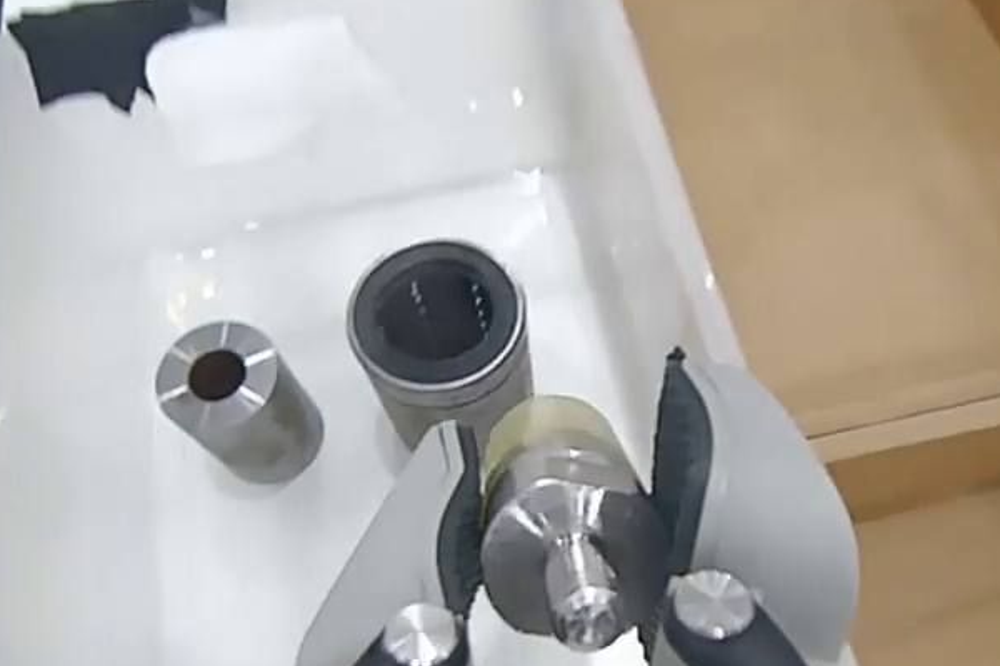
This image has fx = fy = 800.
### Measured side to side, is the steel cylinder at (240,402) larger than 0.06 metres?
no

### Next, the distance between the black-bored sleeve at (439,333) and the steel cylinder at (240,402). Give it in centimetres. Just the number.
6.4

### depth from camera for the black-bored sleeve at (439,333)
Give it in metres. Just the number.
0.264

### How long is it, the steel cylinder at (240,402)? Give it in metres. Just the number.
0.058

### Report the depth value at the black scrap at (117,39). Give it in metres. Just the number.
0.238

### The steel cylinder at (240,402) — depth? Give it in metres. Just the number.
0.240

